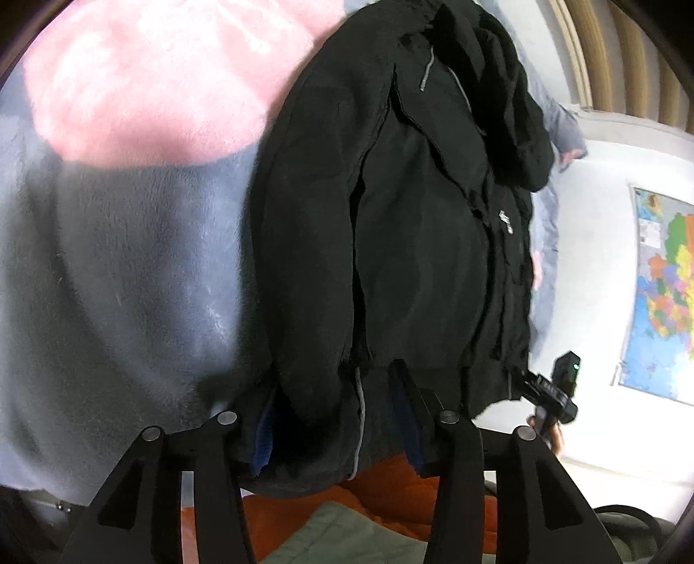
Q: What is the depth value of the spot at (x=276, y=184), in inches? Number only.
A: 3.6
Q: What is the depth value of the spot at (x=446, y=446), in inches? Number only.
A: 2.5
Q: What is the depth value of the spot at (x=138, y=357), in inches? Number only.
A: 2.9
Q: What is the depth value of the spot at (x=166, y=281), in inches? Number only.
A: 3.0
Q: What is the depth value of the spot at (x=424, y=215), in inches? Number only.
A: 6.0
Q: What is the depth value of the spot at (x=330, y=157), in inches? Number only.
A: 3.7
